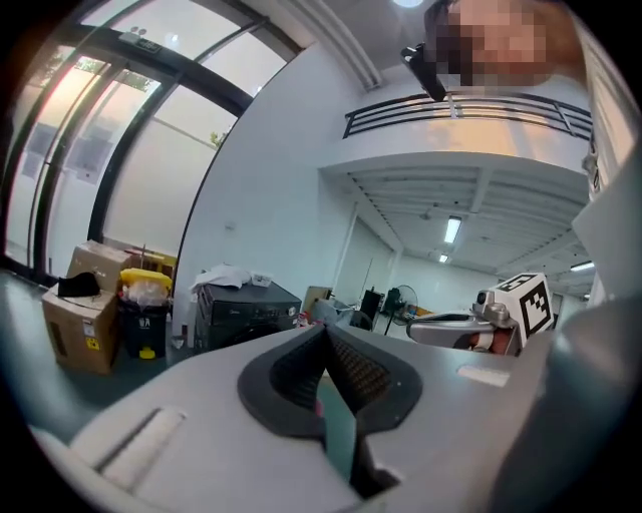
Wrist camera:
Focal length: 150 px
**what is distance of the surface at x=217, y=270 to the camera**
804 millimeters

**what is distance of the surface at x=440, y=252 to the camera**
4302 millimeters

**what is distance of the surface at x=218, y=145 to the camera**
1238 millimeters

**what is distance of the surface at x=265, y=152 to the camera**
1380 millimeters

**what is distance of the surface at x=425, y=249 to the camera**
4839 millimeters

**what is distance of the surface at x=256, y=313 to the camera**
739 millimeters

